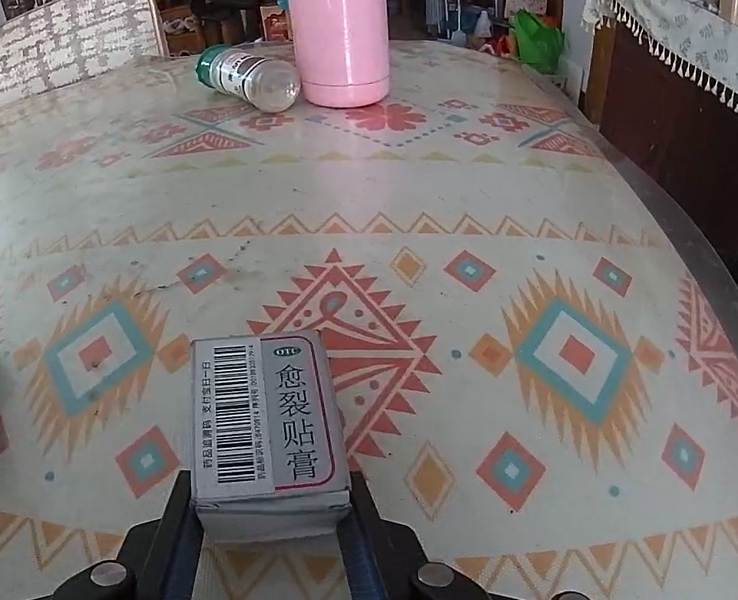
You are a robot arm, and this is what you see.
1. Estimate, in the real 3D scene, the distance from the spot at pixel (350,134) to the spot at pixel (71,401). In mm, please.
227
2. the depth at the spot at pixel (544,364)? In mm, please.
162
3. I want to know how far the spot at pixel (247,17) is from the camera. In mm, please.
2192
